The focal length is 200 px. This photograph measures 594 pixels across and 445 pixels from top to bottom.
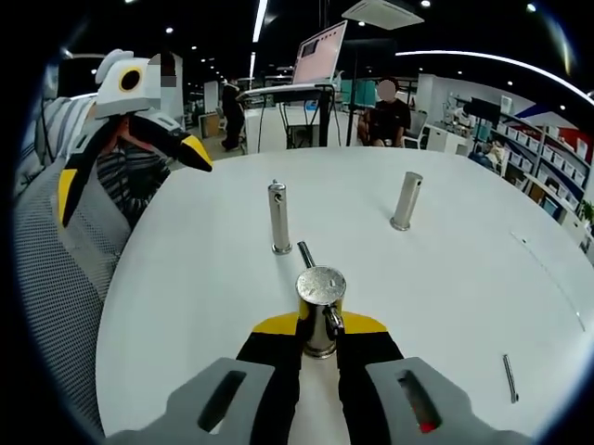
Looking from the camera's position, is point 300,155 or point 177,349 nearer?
point 177,349

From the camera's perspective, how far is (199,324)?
113 millimetres

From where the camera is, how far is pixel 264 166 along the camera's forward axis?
363 millimetres

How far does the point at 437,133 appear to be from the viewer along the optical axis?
2.459 metres

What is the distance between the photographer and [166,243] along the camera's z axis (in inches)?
7.05

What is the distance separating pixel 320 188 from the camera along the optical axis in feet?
0.940

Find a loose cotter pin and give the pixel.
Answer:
(510, 376)

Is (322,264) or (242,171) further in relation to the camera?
(242,171)

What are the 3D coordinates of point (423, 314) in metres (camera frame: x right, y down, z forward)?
(0.088, 0.068, 0.122)

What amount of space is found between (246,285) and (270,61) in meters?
5.842

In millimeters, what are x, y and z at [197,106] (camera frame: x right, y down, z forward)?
(-3020, -3252, 3926)

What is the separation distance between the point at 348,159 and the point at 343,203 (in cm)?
20.1

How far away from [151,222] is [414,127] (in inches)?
98.39

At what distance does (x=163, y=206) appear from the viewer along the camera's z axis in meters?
0.245

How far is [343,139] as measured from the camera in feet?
6.089

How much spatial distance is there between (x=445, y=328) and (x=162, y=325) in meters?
0.215

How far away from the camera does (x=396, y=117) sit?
1717mm
